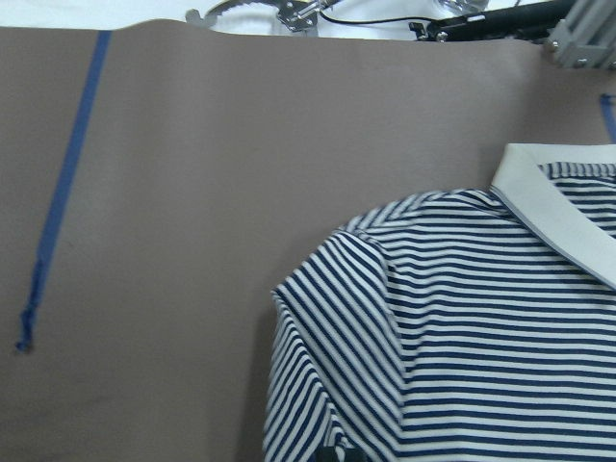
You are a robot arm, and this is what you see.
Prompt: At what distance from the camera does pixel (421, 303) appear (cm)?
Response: 26.2 centimeters, roughly.

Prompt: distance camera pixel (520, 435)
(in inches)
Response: Somewhere near 9.2 inches.

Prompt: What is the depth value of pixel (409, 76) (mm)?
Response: Depth: 358 millimeters.

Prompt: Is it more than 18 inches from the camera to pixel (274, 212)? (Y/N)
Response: N

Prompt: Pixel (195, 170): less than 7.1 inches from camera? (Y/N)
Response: N

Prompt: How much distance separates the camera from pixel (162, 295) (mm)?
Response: That's 260 millimeters.

